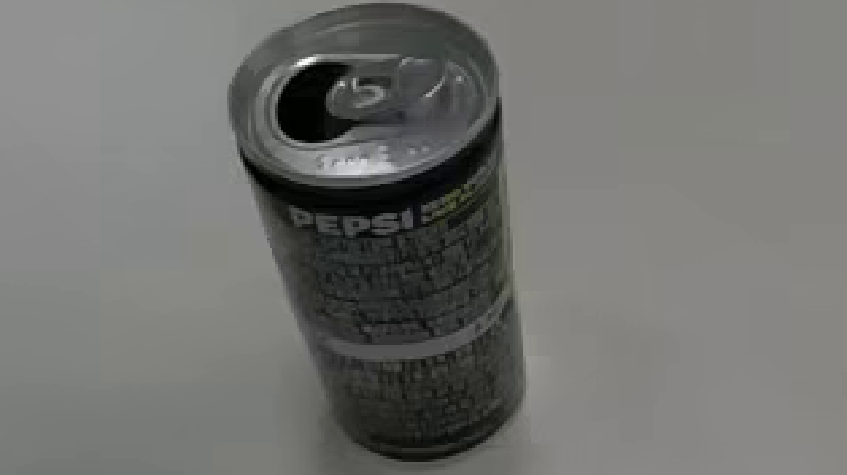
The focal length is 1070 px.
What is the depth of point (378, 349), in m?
0.23
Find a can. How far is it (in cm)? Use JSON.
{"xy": [378, 182], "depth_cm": 18.9}
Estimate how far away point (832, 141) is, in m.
0.34
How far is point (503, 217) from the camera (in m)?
0.22
